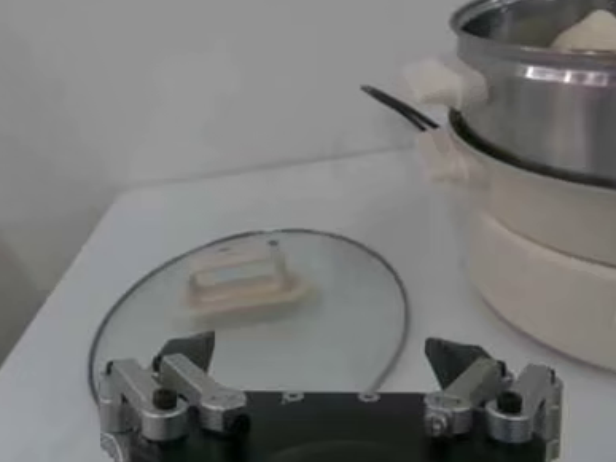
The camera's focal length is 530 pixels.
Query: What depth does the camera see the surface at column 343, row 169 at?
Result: 27 inches
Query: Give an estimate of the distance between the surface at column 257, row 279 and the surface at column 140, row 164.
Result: 14 inches
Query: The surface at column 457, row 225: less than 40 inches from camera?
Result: yes
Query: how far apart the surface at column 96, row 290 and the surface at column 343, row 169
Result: 13 inches
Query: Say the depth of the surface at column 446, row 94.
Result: 13 inches
